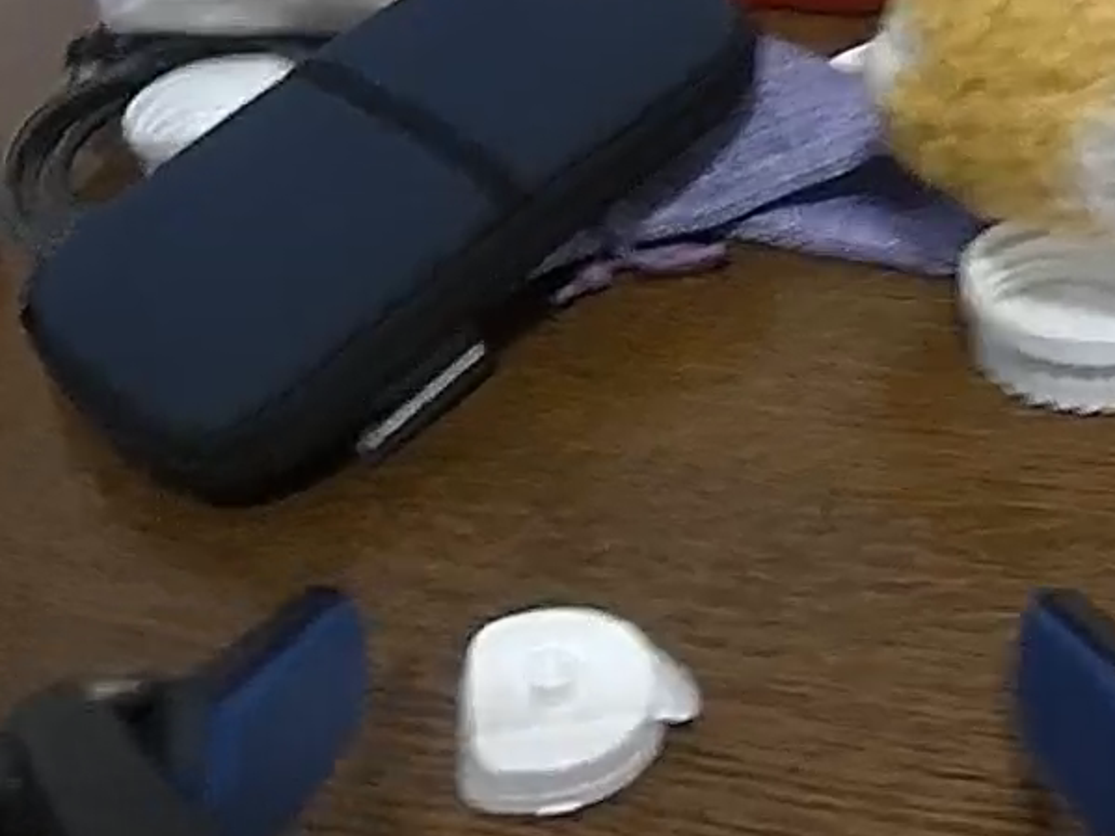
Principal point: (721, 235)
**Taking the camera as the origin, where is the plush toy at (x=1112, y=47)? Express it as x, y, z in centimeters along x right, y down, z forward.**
(6.3, -3.6, 20.0)

